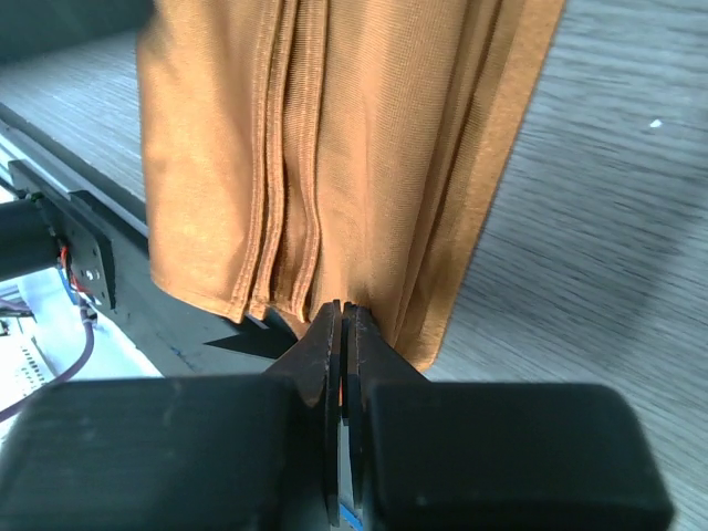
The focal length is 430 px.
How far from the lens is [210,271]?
20.0 centimetres

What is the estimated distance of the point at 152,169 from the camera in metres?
0.197

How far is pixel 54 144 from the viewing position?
343mm

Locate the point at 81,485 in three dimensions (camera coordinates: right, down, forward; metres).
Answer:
(-0.019, 0.015, 0.030)

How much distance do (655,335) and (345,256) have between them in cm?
9.0

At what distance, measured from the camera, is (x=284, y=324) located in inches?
8.19

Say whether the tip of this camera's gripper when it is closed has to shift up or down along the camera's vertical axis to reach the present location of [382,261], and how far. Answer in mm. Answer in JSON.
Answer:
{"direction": "up", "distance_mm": 19}

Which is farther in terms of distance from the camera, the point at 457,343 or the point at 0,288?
the point at 0,288

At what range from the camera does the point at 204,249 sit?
0.647 ft

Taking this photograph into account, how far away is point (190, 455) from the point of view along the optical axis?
3.1cm

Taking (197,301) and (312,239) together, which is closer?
(312,239)

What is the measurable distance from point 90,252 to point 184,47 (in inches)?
9.44

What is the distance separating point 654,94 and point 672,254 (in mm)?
34

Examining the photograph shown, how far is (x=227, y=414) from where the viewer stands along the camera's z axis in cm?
3.3

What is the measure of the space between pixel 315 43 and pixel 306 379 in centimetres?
10.2

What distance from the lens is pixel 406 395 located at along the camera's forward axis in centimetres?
3.4

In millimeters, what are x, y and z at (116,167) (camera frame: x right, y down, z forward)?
(-153, -62, 276)

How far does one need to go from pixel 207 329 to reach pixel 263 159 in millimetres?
136

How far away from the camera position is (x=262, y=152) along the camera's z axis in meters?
0.158

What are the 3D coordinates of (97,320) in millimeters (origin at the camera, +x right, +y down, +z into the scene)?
(-247, 53, 412)

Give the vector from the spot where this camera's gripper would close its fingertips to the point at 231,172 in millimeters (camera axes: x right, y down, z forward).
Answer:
(-47, -55, 25)

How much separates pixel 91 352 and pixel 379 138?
1.183ft

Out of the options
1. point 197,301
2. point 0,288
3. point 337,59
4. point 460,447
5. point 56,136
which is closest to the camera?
point 460,447

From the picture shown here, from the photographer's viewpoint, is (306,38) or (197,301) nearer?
(306,38)

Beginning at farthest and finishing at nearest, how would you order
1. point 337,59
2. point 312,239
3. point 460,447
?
point 312,239, point 337,59, point 460,447

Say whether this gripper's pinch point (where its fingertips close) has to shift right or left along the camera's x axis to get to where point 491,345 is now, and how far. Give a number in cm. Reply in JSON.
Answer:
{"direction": "right", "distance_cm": 4.4}

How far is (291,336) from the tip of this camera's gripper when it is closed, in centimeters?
6.8
